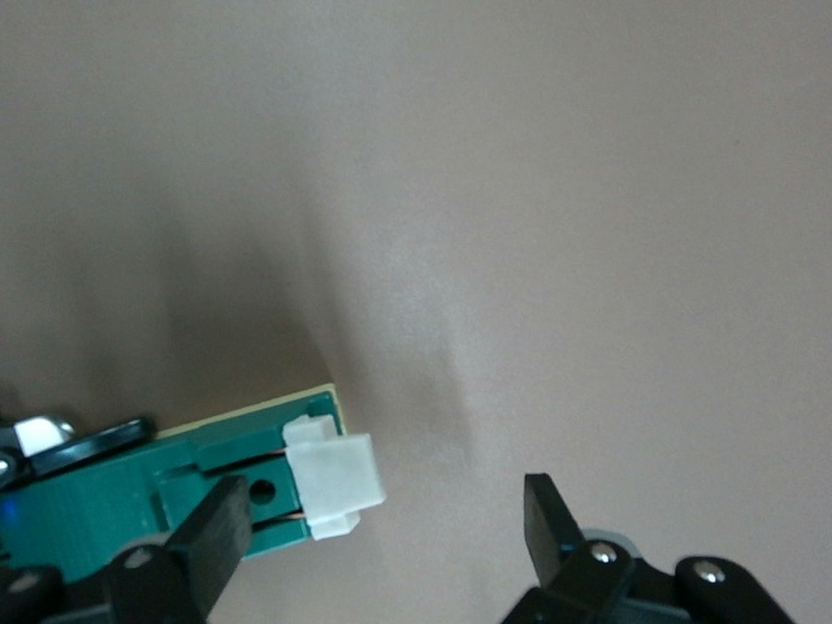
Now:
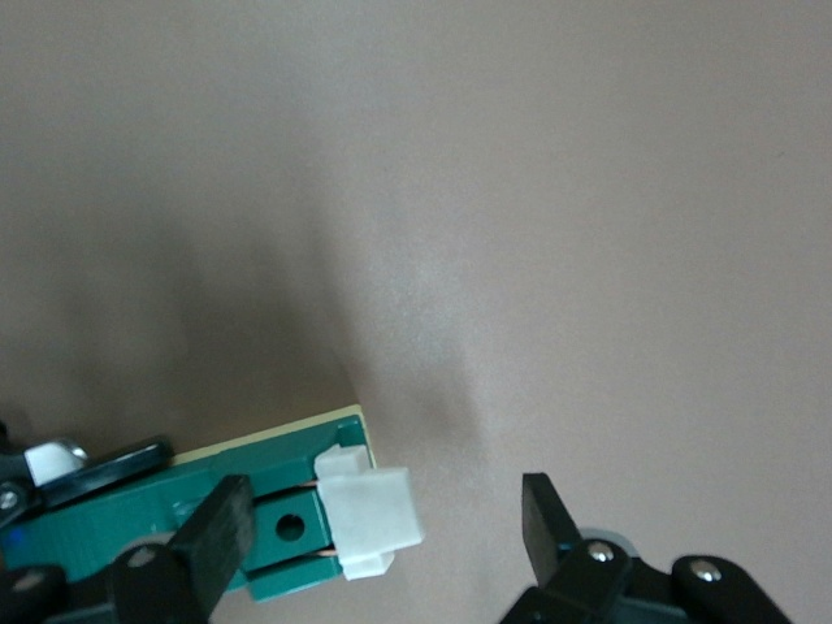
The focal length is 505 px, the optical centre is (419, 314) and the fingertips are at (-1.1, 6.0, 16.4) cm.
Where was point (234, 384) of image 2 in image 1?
[215, 364]
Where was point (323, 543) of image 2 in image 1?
[293, 507]
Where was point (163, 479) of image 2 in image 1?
[145, 450]
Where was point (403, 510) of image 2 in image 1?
[366, 472]
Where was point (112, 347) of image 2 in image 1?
[100, 333]
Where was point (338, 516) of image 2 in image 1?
[305, 480]
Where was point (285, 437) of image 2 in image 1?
[260, 412]
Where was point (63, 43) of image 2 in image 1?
[50, 45]
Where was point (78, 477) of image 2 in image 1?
[65, 449]
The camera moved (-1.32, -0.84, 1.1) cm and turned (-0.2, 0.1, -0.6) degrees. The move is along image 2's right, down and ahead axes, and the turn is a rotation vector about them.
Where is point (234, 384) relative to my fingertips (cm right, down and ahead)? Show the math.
In image 1: (215, 364)
Lens distortion: small
Corrected for the turn = (215, 364) rotated by (0.2, -0.1, 0.6) degrees = (214, 360)
Disparity in y = 360 - 384 = -24 px
Pixels from centre = 360 - 314 = 46 px
Depth = (focal length * move down - pixels from centre * move ahead) / disparity = (505 * (-0.84) - 46 * 1.1) / (-24) = (-424.2 - 50.6) / (-24) = -474.8 / (-24) = 19.8 cm
Right of the camera = (x - centre x) * depth / focal length = (234 - 419) * 19.8 / 505 = -7.3 cm
Down from the camera = (y - centre y) * depth / focal length = (384 - 314) * 19.8 / 505 = 2.7 cm
From the fingertips = (right, down, depth) - fingertips = (-7.3, 2.7, 19.8) - (-1.1, 6.0, 16.4) = (-6.2, -3.3, 3.4) cm
Would closing now pinch that exact spot? no
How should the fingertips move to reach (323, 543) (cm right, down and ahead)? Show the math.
In image 1: (293, 507)
Lens distortion: small
Corrected for the turn = (293, 507) rotated by (0.2, -0.1, 0.6) degrees = (290, 504)
Disparity in y = 504 - 543 = -39 px
Pixels from centre = 504 - 314 = 190 px
Depth = (focal length * move down - pixels from centre * move ahead) / disparity = (505 * (-0.84) - 190 * 1.1) / (-39) = (-424.2 - 209) / (-39) = -633.2 / (-39) = 16.2 cm
Right of the camera = (x - centre x) * depth / focal length = (323 - 419) * 16.2 / 505 = -3.1 cm
Down from the camera = (y - centre y) * depth / focal length = (543 - 314) * 16.2 / 505 = 7.3 cm
From the fingertips = (right, down, depth) - fingertips = (-3.1, 7.3, 16.2) - (-1.1, 6.0, 16.4) = (-2.0, 1.3, -0.2) cm
Would closing now pinch that exact spot? maybe
